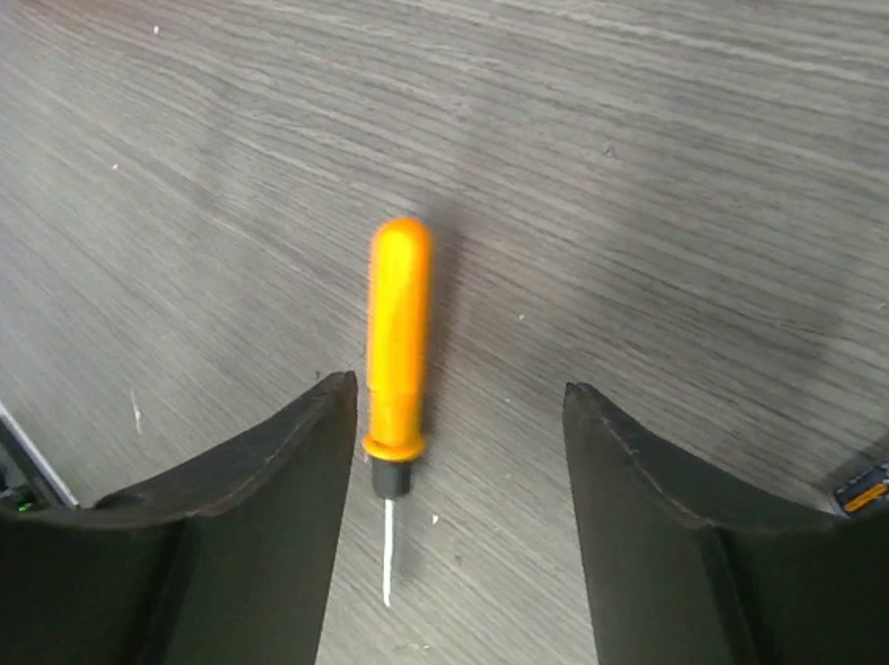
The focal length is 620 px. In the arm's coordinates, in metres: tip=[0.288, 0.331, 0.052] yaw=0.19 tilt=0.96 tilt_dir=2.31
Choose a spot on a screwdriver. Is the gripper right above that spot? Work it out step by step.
Screwdriver: at (402, 246)
Going straight down, the gripper lands at: (530, 370)
Error right in the image ≈ -0.029 m
Error up in the image ≈ 0.035 m
Image right, in the arm's axes = (cos(yaw), sin(yaw)) = (cos(0.19), sin(0.19)) = (0.982, 0.189)
Image up, in the arm's axes = (-sin(yaw), cos(yaw)) = (-0.189, 0.982)
Move = error right × image right + error up × image up = -0.029 × (0.982, 0.189) + 0.035 × (-0.189, 0.982) = (-0.035, 0.029) m
Target = tip + move = (0.288, 0.331) + (-0.035, 0.029) = (0.253, 0.360) m
Length of the move = √((-0.035)² + 0.029²) = 0.045 m
Lined up (within 0.02 m)? 0.045 ≥ 0.02, so no
